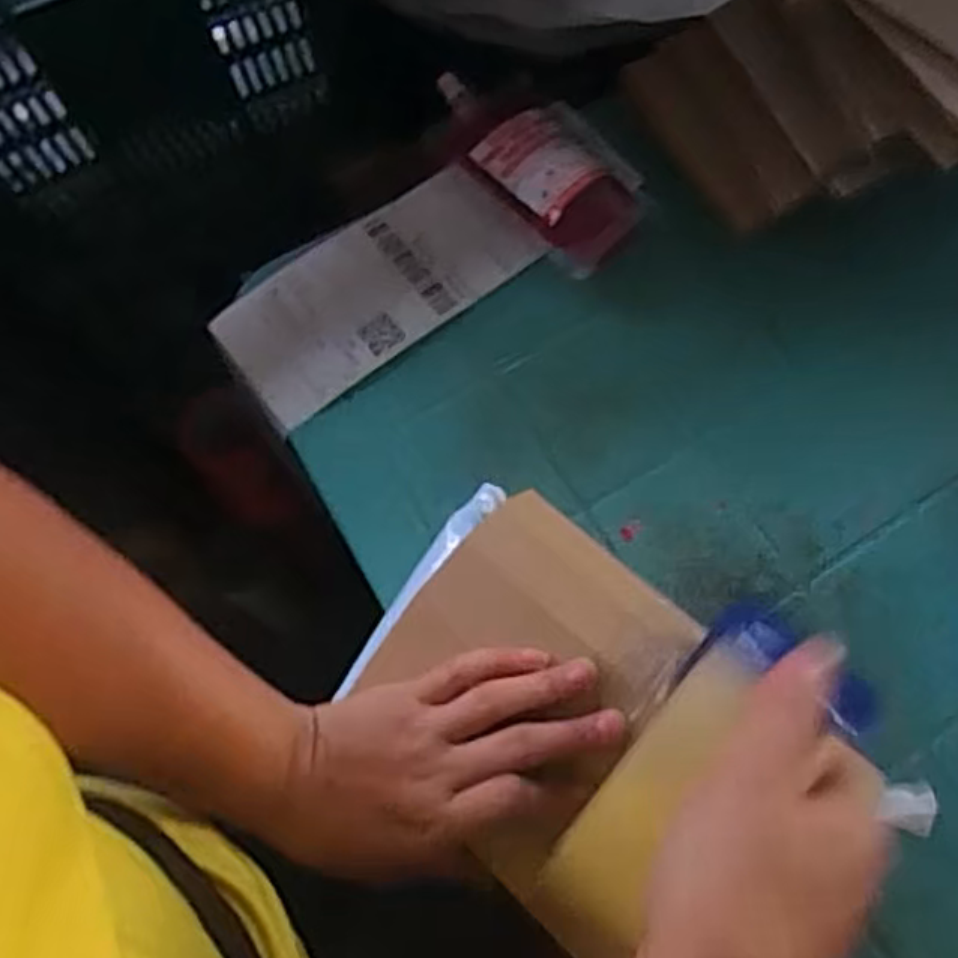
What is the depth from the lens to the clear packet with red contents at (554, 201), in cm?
65.5
